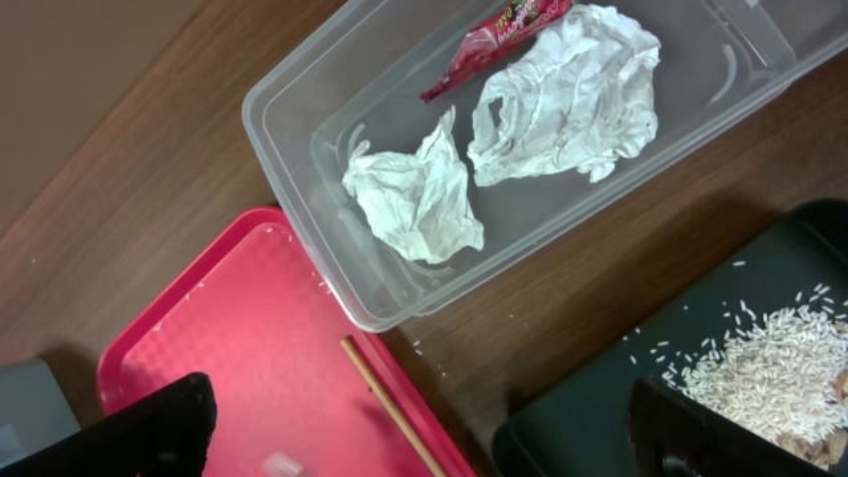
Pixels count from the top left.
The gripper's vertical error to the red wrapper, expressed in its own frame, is seven centimetres up.
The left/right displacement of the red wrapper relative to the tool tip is five centimetres to the right.
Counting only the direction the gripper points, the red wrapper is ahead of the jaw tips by twenty-eight centimetres.
